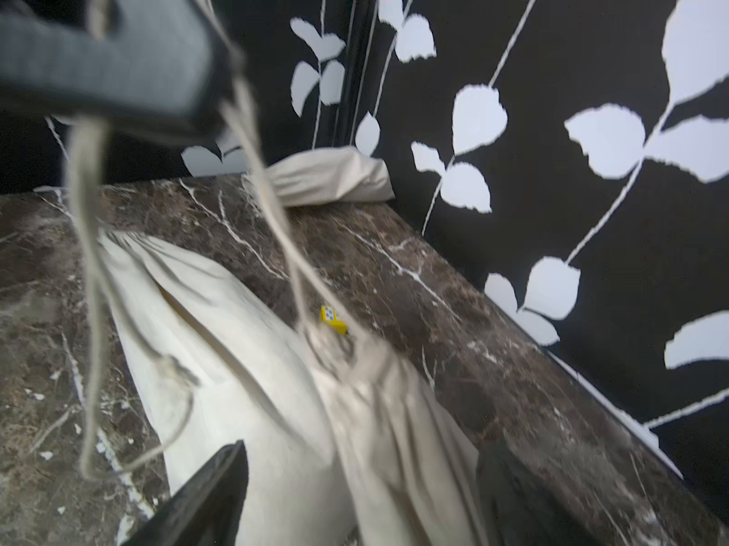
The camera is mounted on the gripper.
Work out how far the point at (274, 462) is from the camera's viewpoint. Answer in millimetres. About 188 mm from the camera.
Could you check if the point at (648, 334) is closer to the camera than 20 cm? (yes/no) no
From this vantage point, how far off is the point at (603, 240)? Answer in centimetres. 40.4 cm, roughly.
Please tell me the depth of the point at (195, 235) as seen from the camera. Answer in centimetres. Its depth is about 45.0 cm.
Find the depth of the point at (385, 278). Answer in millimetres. It's about 486 mm away.
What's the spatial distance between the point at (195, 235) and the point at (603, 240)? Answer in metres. Somewhere around 0.562 m.
